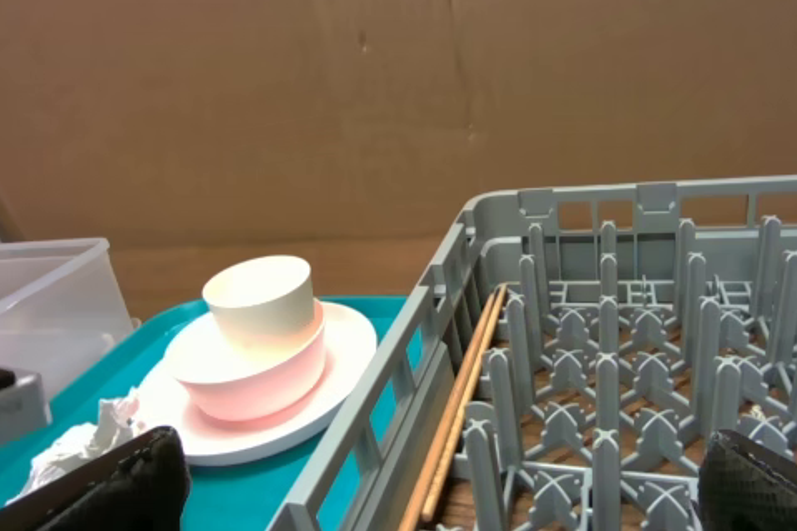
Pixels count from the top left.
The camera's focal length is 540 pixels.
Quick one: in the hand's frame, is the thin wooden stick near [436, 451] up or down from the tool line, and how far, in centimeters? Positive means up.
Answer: -15.4
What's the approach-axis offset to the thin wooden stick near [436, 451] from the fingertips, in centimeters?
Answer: 16.0
